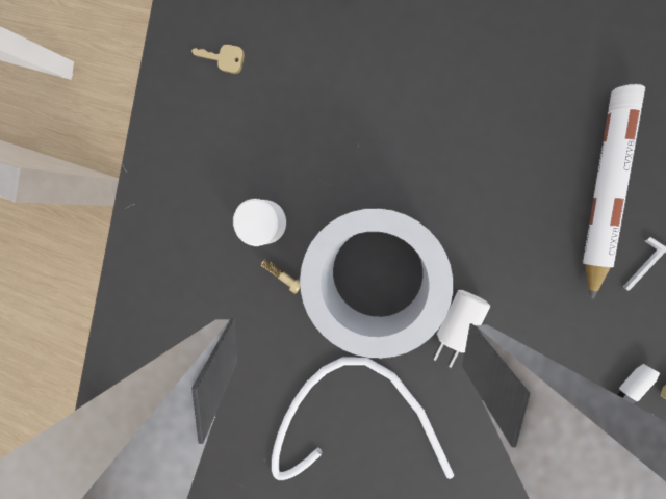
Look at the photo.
1. Range to the charger at x=459, y=322 in metres? Format: JSON
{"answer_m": 0.24}
2. Could you estimate how far the bolt at x=282, y=276 is from the camera in metres? Format: JSON
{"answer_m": 0.28}
3. distance from camera to the marker at x=612, y=183 in metres? Format: JSON
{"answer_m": 0.22}
4. Estimate how far the charger at x=459, y=322 lies from the bolt at x=282, y=276 in the physical scene. Give it in metres. Format: JSON
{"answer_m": 0.15}
5. Can you tell how far the cylinder at x=259, y=221 is from the camera in metres? Format: JSON
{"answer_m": 0.26}
6. Give the range difference of the point at x=246, y=428 relative to the plug at x=638, y=384. Give it in metres. Format: JSON
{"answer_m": 0.08}
7. Camera distance of the point at x=391, y=140 in metres? Format: JSON
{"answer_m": 0.26}
8. Distance of the hex key at x=648, y=263 relative to the marker at x=612, y=183 in metres? Format: JSON
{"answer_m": 0.07}
